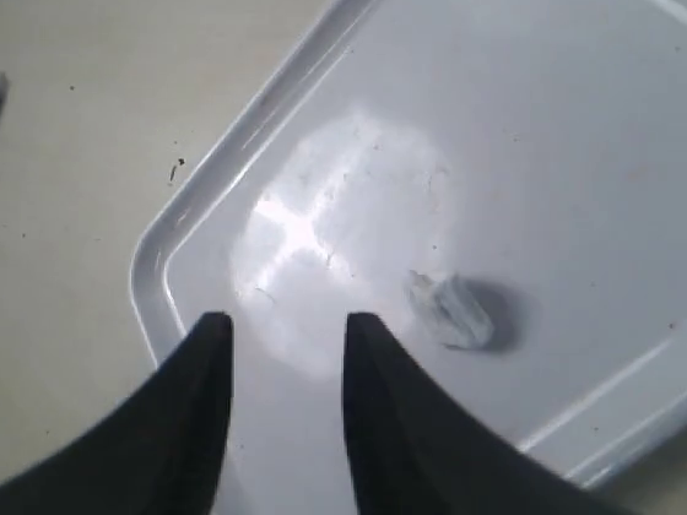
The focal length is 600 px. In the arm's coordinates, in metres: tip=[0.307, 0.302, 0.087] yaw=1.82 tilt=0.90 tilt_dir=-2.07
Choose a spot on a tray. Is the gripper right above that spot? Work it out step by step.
Tray: at (475, 119)
Spot straight below the gripper: (491, 347)
Error right in the picture: about -0.004 m
Error up in the picture: about 0.075 m
Picture right, in the arm's axes = (cos(yaw), sin(yaw)) = (cos(1.82), sin(1.82)) = (-0.247, 0.969)
Picture up, in the arm's axes = (-sin(yaw), cos(yaw)) = (-0.969, -0.247)
Move = error right * picture right + error up * picture up = -0.004 * (-0.247, 0.969) + 0.075 * (-0.969, -0.247) = (-0.072, -0.022) m
Goal = tip + move = (0.307, 0.302) + (-0.072, -0.022) = (0.235, 0.280) m
Length of the move = sqrt((-0.072)^2 + (-0.022)^2) = 0.075 m
Lined up (within 0.02 m)? 0.075 >= 0.02, so no
